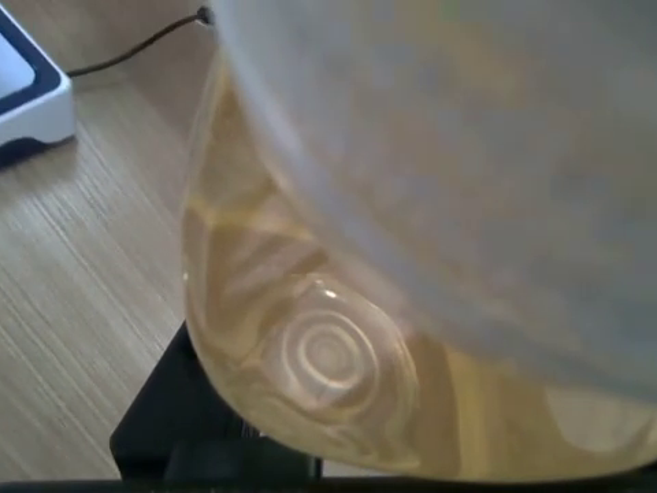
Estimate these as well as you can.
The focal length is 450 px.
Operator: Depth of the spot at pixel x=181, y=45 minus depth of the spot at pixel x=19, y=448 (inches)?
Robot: 6.7
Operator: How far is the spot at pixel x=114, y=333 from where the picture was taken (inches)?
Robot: 13.1
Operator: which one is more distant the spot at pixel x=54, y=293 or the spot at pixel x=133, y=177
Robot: spot at pixel x=133, y=177
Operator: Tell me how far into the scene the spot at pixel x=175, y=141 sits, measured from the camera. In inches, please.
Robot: 16.3
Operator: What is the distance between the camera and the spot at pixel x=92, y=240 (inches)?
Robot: 13.8
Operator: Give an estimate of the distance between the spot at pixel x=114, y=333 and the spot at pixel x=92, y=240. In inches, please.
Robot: 3.0
